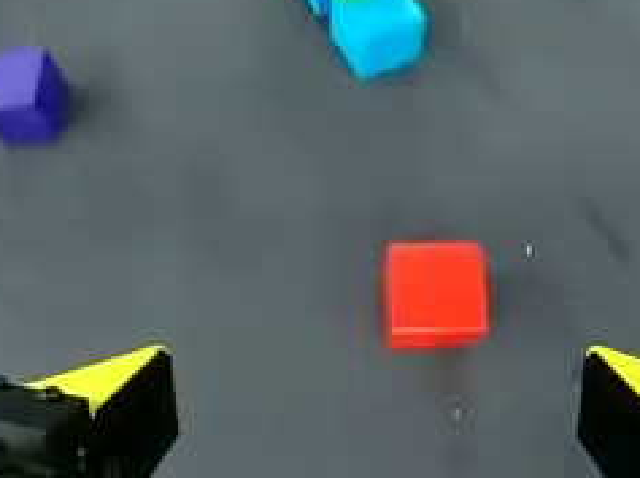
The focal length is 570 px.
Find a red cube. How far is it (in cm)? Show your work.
Position in the image: (438, 282)
Edges: (436, 244), (436, 347)
Apparent span = 347 - 244 = 103 px
True span ≈ 3.3 cm
Depth = focal length * true span / apparent span = 570 * 3.3 / 103 = 18.3 cm
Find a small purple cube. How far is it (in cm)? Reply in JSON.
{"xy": [22, 101], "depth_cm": 19.4}
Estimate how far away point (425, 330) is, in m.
0.168
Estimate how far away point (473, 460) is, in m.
0.175
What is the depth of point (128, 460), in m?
0.080
